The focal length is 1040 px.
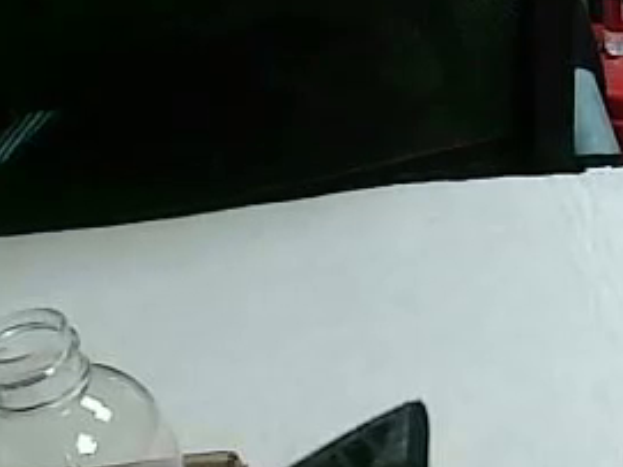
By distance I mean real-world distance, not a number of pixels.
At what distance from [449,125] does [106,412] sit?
1.363 feet

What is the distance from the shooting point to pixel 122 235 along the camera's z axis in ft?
1.589

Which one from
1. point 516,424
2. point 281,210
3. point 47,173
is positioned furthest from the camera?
point 47,173

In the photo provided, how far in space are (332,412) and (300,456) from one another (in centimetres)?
2.1

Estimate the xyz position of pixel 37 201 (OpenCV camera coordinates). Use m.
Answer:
(-0.160, -0.019, 0.649)

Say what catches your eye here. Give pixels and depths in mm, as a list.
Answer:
- open-necked bottle [54,461]: 210 mm

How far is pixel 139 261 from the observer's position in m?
0.463

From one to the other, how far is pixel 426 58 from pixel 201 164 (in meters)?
0.147

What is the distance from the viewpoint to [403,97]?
0.594 metres

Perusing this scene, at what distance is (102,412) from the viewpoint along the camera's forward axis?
0.215 metres

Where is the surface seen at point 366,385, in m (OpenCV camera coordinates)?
(0.019, 0.052, 0.357)

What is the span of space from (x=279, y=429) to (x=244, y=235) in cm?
13.5

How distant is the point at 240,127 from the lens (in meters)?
0.612

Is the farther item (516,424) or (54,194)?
(54,194)

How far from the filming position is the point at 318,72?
1.934 feet

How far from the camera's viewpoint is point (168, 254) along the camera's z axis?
1.516 feet

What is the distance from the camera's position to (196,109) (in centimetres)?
60.7

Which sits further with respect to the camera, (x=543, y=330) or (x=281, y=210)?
(x=281, y=210)
